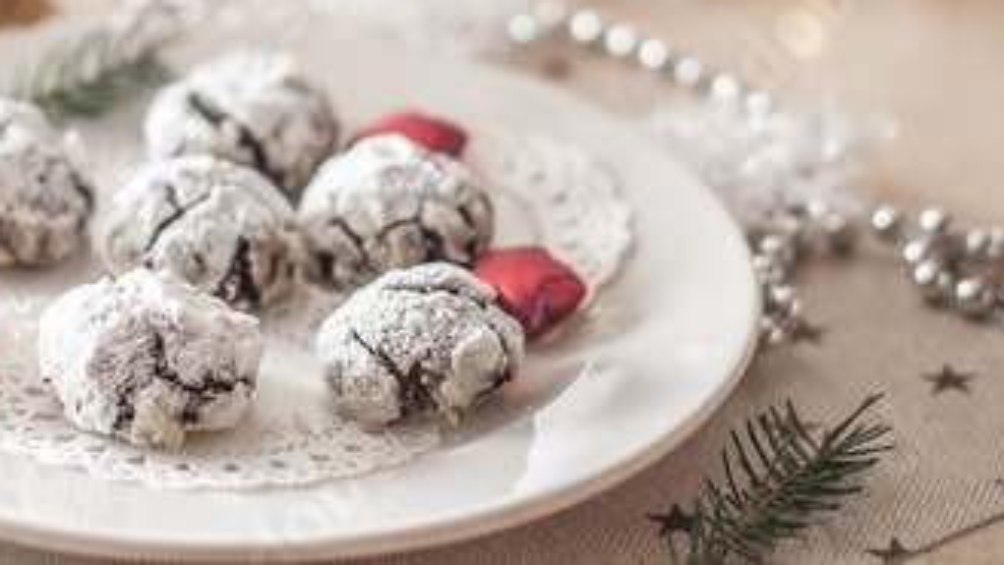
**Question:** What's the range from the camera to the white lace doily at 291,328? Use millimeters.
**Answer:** 617

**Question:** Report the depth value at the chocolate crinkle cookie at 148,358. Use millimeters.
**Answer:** 567

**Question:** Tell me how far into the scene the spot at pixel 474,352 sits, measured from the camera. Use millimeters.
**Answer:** 572

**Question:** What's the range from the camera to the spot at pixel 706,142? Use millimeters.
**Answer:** 702

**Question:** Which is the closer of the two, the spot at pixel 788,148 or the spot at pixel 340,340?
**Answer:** spot at pixel 340,340

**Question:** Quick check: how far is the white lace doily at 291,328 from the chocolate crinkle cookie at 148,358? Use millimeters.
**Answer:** 57

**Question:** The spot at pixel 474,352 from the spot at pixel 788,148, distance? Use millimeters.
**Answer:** 157

